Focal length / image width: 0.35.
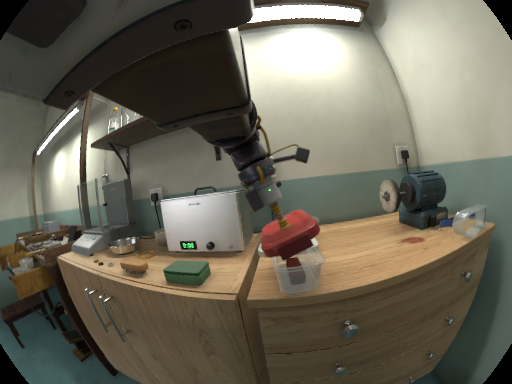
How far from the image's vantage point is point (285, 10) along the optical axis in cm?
51.9

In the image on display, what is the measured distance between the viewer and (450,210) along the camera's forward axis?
422 mm

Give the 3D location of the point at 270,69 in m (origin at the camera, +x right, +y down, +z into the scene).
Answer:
(0.068, -0.571, 0.699)

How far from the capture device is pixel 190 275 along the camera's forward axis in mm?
323

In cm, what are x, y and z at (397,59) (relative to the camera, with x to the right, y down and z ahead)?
(73.3, -68.6, 53.4)

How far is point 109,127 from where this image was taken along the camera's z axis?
70.3 cm

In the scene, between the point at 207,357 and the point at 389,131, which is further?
the point at 389,131

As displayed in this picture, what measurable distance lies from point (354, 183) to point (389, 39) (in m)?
0.852

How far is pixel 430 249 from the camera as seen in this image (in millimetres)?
260

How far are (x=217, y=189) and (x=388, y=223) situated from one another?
2.310 ft

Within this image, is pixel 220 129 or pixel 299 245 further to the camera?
pixel 299 245

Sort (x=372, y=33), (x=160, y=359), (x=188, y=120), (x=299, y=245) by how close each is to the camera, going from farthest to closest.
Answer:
(x=372, y=33)
(x=160, y=359)
(x=299, y=245)
(x=188, y=120)

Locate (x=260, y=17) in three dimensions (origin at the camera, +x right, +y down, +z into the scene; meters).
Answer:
(0.021, -0.830, 0.564)

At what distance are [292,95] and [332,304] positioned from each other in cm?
76.1

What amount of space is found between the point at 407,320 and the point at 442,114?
751 mm

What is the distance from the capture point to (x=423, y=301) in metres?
0.229

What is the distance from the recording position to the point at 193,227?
0.516 m

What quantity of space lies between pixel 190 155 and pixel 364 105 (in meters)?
0.835

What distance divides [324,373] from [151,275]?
523 millimetres

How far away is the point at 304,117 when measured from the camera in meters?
0.692

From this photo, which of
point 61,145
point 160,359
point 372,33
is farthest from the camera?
point 61,145

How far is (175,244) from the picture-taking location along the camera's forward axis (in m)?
0.529

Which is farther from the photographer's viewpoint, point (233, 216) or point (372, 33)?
point (372, 33)
